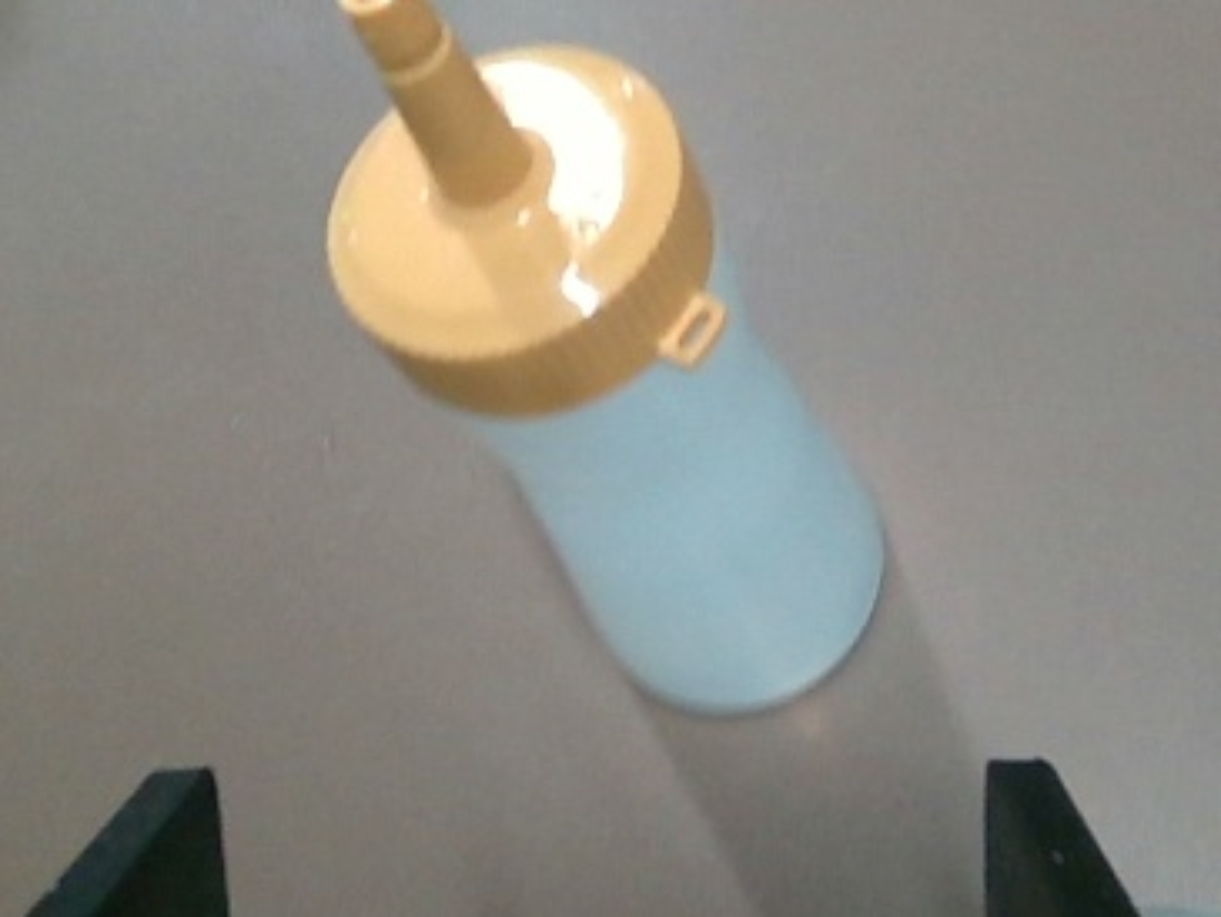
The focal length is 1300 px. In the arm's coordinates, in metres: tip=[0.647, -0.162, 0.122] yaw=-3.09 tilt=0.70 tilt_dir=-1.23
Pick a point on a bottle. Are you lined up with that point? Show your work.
Bottle: pixel (620, 423)
Where the gripper would land if it went straight down: (790, 904)
Offset right in the image ≈ 0.002 m
Offset up in the image ≈ 0.049 m
Image right, in the arm's axes = (cos(yaw), sin(yaw)) = (cos(-3.09), sin(-3.09)) = (-0.999, -0.052)
Image up, in the arm's axes = (-sin(yaw), cos(yaw)) = (0.052, -0.999)
Move = offset right · image right + offset up · image up = 0.002 · (-0.999, -0.052) + 0.049 · (0.052, -0.999) = (0.001, -0.049) m
New position = tip + move = (0.647, -0.162) + (0.001, -0.049) = (0.648, -0.211) m
Distance to move = √(0.001² + (-0.049)²) = 0.049 m
Lined up (within 0.02 m)? 0.049 ≥ 0.02, so no
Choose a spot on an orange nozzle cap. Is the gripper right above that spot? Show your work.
Orange nozzle cap: pixel (516, 232)
Where the gripper would land if it went straight down: (790, 904)
Offset right in the image ≈ -0.005 m
Offset up in the image ≈ 0.063 m
Image right, in the arm's axes = (cos(yaw), sin(yaw)) = (cos(-3.09), sin(-3.09)) = (-0.999, -0.052)
Image up, in the arm's axes = (-sin(yaw), cos(yaw)) = (0.052, -0.999)
Move = offset right · image right + offset up · image up = -0.005 · (-0.999, -0.052) + 0.063 · (0.052, -0.999) = (0.008, -0.063) m
New position = tip + move = (0.647, -0.162) + (0.008, -0.063) = (0.655, -0.225) m
Distance to move = √(0.008² + (-0.063)²) = 0.064 m
Lined up (within 0.02 m)? 0.064 ≥ 0.02, so no
